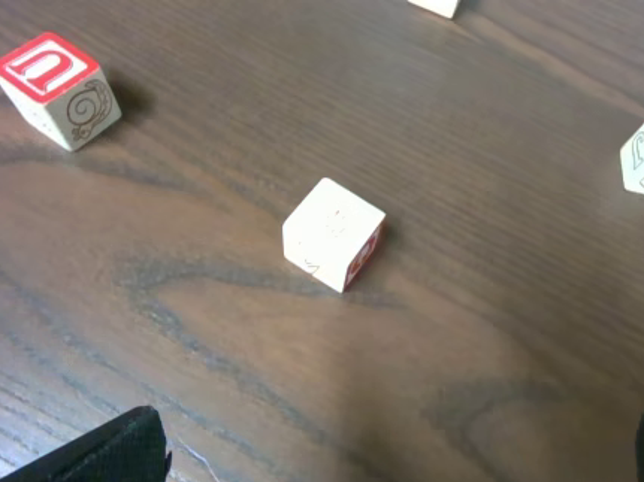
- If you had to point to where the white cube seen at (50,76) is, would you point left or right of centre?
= left
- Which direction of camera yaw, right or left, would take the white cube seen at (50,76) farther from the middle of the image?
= right
